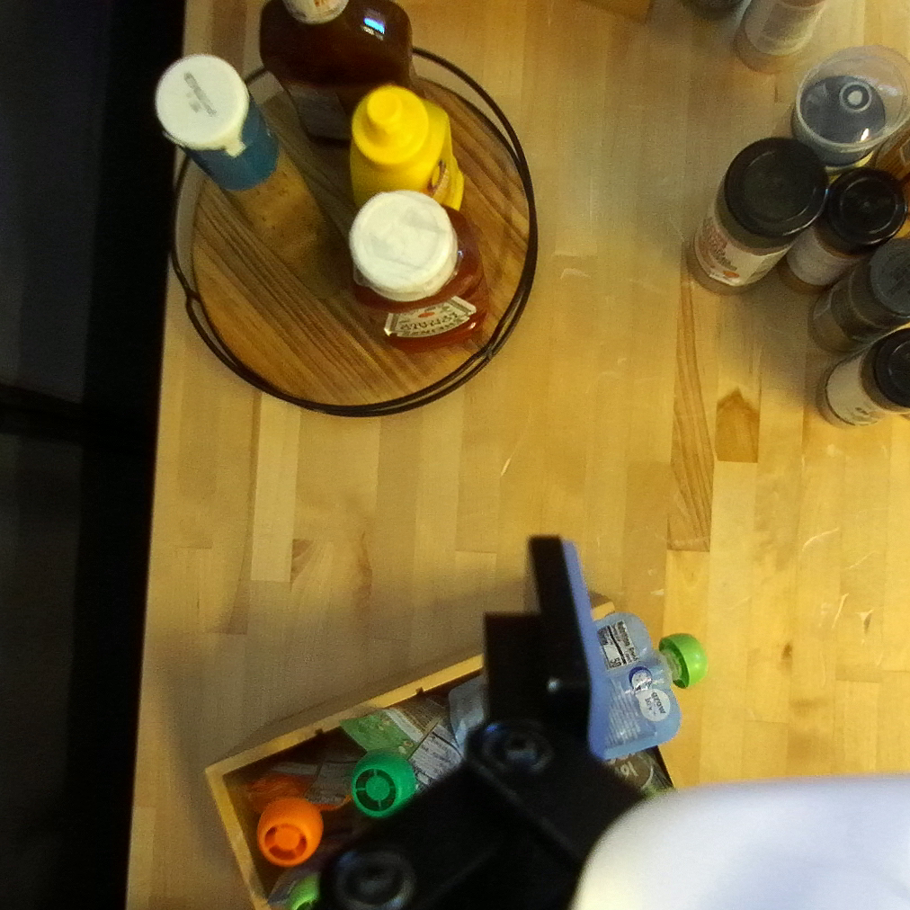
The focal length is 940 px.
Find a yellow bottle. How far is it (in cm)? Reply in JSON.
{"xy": [402, 133], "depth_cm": 48.3}
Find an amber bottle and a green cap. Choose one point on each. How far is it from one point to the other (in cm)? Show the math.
Amber bottle: at (336, 41), depth ~ 49.5 cm
Green cap: at (384, 780), depth ~ 47.8 cm
Gap in the image plane ~ 38.4 cm
Depth gap = 49.5 - 47.8 = 1.7 cm
Distance = sqrt(gap in the image plane**2 + depth gap**2) = sqrt(38.4**2 + 1.7**2) = 38.4 cm
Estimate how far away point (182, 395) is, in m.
0.663
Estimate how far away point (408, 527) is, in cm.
64.6
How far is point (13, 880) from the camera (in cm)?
77.5
